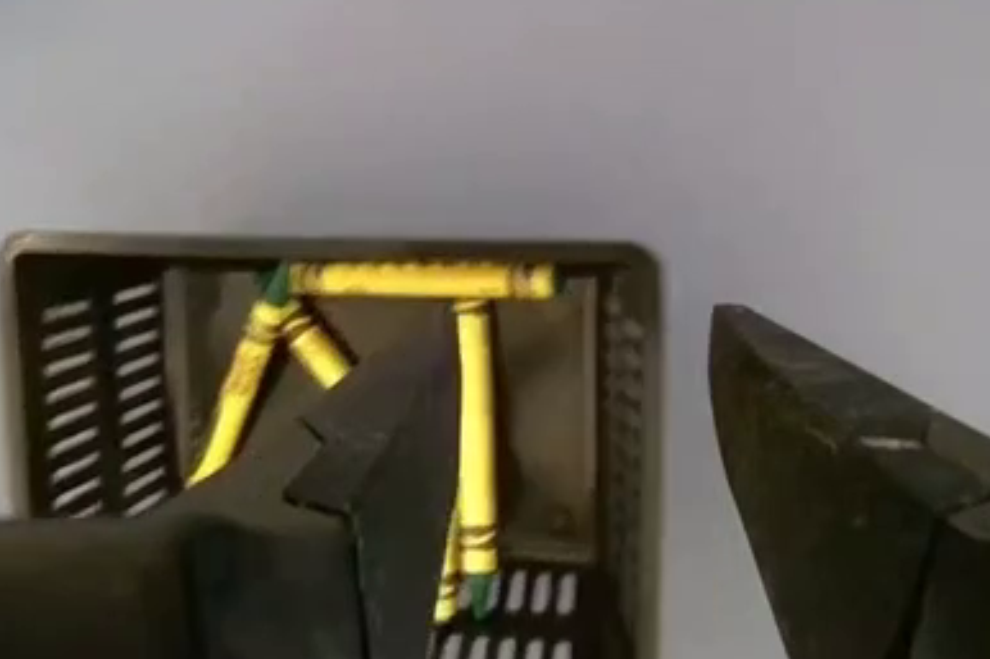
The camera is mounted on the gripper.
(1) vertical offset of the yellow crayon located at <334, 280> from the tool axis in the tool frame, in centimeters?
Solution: 3.9 centimeters down
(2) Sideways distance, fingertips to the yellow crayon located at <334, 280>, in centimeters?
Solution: 5.6 centimeters to the left
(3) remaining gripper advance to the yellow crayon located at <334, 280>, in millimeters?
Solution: approximately 109 millimeters
